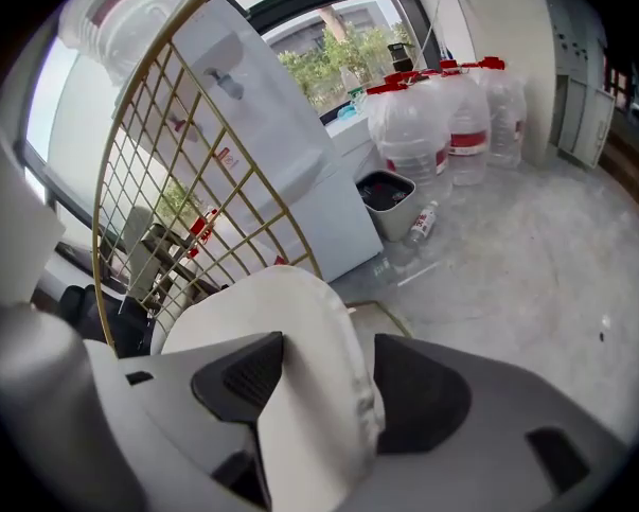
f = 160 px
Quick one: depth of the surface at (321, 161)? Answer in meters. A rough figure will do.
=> ~0.32 meters
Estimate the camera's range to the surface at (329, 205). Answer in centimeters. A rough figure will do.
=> ~41 centimeters
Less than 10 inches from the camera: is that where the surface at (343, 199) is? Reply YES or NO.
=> NO
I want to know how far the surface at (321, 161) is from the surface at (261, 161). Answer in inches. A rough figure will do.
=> ~5 inches
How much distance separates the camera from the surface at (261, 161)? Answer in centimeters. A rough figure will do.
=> ~30 centimeters
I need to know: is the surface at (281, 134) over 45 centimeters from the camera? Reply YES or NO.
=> NO
